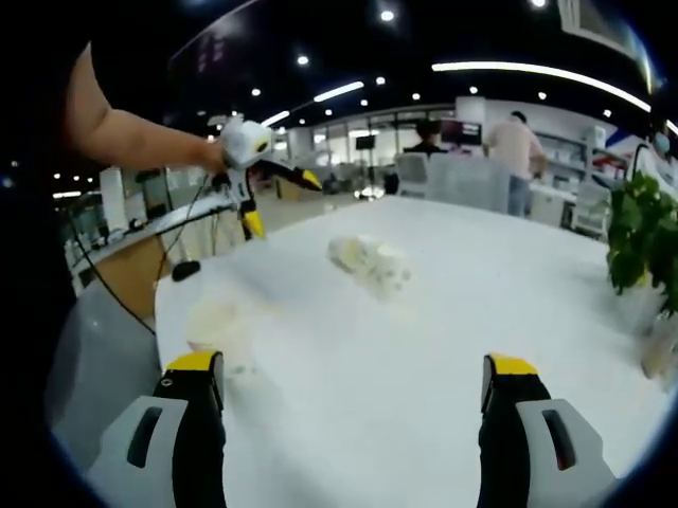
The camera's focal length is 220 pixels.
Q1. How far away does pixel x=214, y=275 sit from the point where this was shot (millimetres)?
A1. 490 millimetres.

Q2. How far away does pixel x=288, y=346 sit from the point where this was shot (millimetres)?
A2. 283 millimetres.

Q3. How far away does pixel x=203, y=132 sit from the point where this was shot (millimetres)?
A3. 4583 millimetres.

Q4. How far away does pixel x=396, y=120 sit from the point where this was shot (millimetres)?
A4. 4989 millimetres.

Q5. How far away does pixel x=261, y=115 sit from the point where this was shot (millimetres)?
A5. 4727 millimetres.

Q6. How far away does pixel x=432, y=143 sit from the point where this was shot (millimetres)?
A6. 1872 millimetres.

